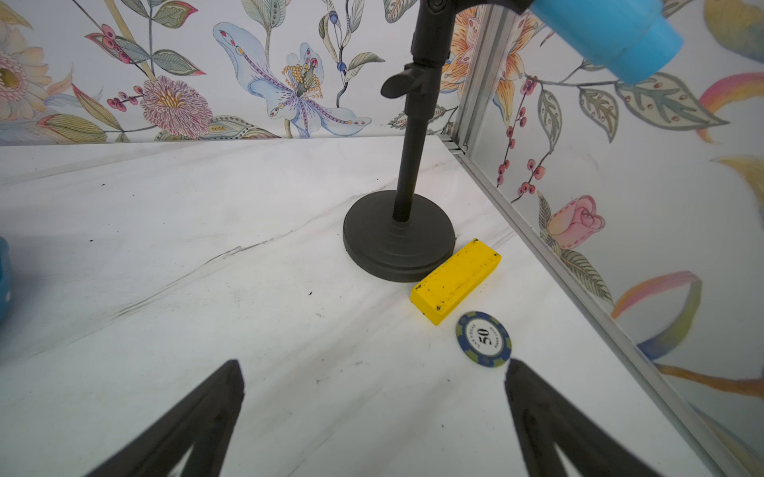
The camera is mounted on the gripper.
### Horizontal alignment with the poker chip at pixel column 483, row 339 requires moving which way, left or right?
right

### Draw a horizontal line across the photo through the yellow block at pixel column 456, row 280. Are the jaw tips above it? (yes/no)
no

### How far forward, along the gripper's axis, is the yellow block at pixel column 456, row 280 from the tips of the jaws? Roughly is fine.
12 centimetres

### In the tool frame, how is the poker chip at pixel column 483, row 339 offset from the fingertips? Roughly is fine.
right 8 centimetres / down 7 centimetres / forward 8 centimetres

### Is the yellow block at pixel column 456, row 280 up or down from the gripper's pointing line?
down

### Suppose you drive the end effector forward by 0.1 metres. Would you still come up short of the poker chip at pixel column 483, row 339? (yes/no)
no

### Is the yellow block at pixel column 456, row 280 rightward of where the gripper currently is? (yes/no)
yes

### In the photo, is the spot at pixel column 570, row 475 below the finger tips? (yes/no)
yes

